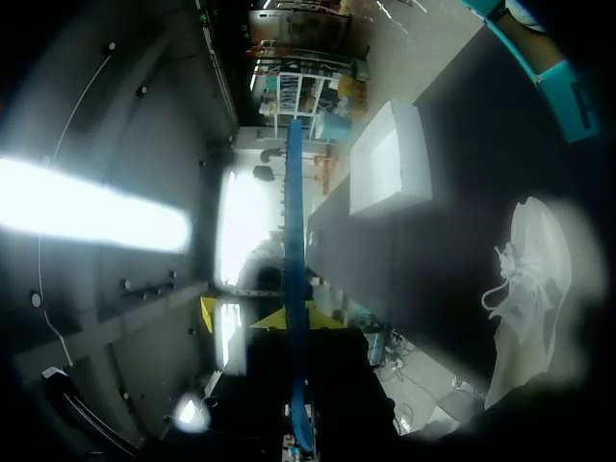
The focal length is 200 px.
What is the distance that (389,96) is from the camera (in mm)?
1906

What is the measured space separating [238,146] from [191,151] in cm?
151.3

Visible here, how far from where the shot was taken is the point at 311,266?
91.77 inches

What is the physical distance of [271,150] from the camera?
4.552m

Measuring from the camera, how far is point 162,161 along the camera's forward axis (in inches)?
96.89

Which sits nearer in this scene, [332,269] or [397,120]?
[397,120]

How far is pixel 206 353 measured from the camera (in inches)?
161.37

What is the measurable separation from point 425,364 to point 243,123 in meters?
5.836

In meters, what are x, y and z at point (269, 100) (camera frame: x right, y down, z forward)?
(-0.628, -2.662, 3.399)

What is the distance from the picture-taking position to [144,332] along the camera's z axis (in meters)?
2.067

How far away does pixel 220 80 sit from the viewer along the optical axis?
2884 mm

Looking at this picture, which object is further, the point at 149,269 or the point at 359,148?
the point at 149,269

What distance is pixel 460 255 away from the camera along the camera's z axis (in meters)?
0.323

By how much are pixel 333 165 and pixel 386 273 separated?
14.218 ft

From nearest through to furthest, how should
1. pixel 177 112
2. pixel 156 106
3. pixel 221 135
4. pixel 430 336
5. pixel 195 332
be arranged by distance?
pixel 430 336
pixel 156 106
pixel 177 112
pixel 195 332
pixel 221 135

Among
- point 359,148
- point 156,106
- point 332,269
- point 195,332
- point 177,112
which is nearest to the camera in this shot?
point 359,148

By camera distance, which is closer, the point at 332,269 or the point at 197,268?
the point at 332,269

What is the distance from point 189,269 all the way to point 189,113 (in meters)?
3.073

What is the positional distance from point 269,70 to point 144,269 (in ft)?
11.598

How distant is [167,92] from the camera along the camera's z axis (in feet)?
6.584

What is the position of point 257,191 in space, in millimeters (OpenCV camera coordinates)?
(-1027, -999, 4603)

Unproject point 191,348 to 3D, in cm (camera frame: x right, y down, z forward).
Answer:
(-239.9, 250.1, 342.5)

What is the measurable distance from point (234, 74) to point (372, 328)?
5.624m
